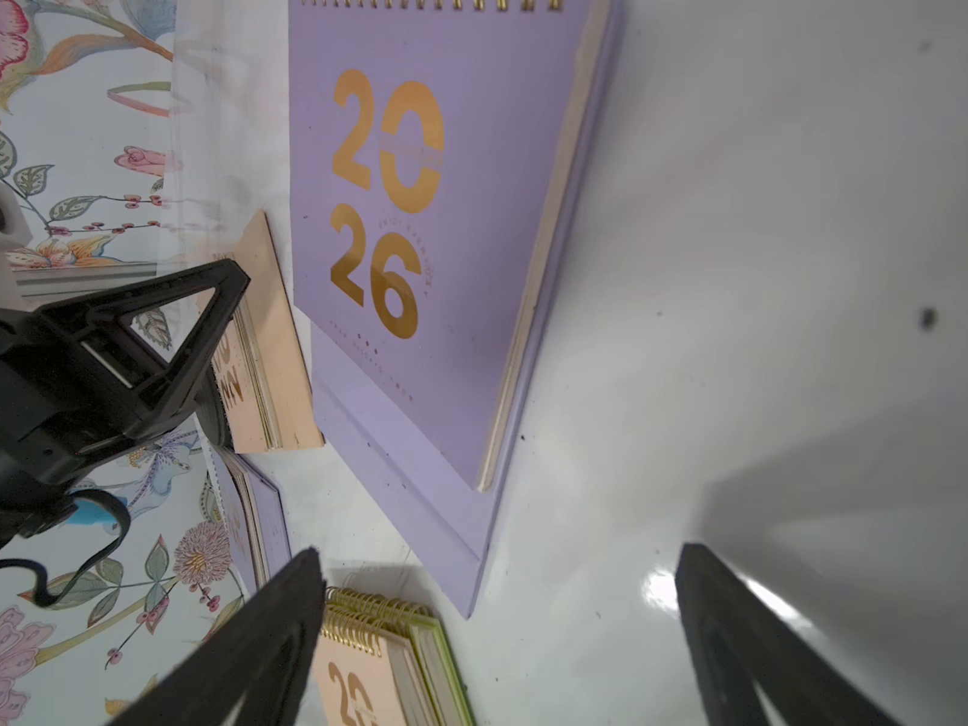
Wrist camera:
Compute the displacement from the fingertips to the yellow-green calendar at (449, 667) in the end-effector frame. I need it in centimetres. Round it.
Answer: 2 left, 13 down, 5 forward
